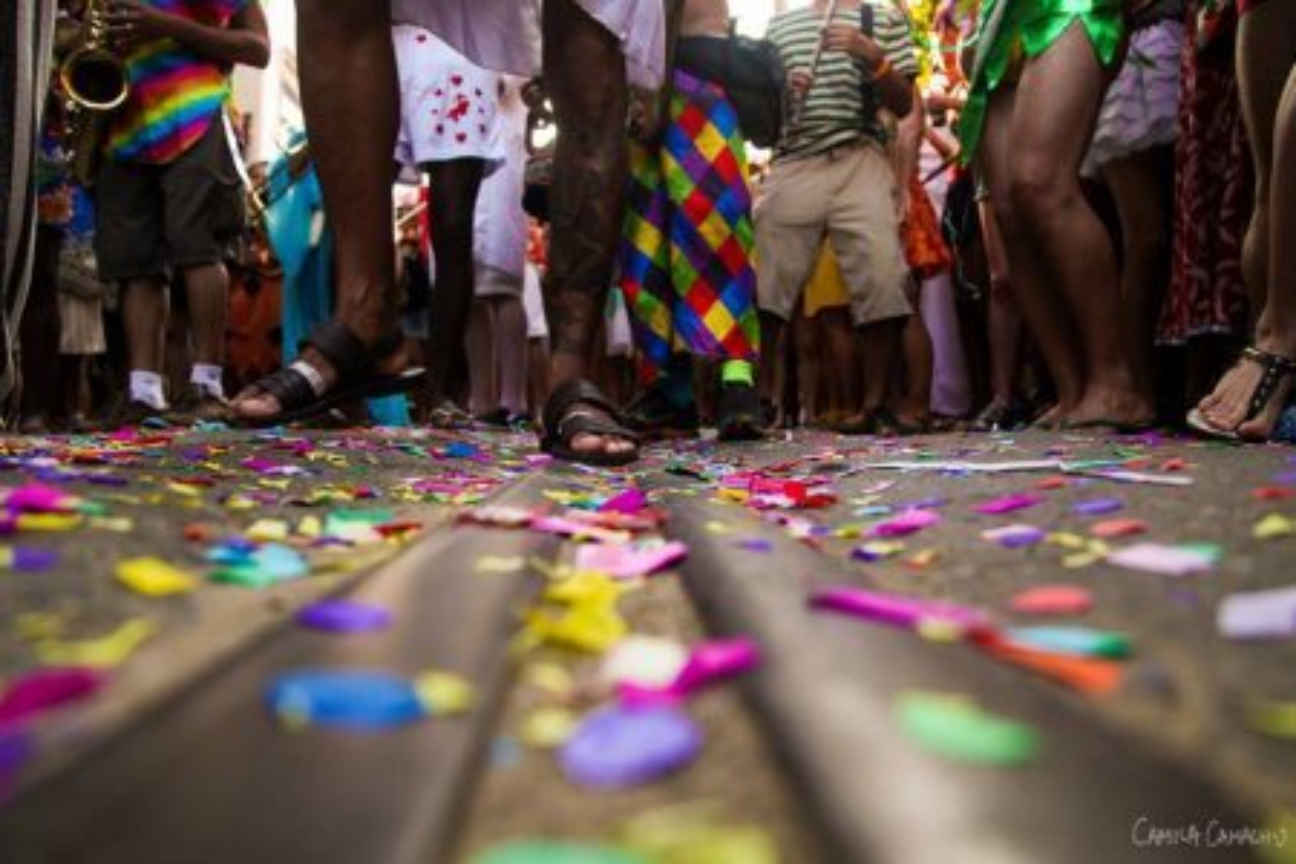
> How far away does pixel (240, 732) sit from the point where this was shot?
Roughly 10.1 inches from the viewpoint.
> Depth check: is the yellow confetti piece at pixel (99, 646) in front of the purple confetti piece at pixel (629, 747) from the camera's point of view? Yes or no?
no
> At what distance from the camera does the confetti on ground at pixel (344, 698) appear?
Approximately 10.7 inches.
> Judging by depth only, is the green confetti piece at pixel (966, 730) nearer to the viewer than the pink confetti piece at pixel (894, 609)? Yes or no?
yes
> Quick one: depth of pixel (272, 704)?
10.5 inches, roughly.
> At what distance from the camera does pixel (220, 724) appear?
I'd estimate 10.2 inches.
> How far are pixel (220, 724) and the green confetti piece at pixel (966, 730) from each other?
5.0 inches or so.
